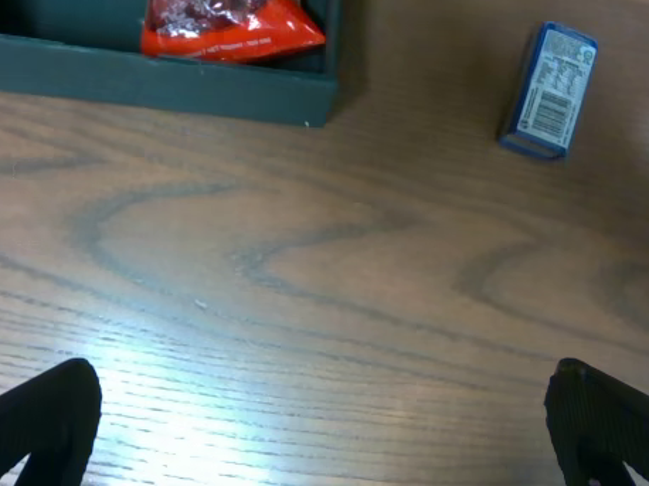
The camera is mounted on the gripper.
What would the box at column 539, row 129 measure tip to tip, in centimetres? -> 8.0 cm.
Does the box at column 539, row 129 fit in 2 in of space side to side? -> Yes.
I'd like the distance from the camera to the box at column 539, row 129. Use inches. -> 10.9 in.
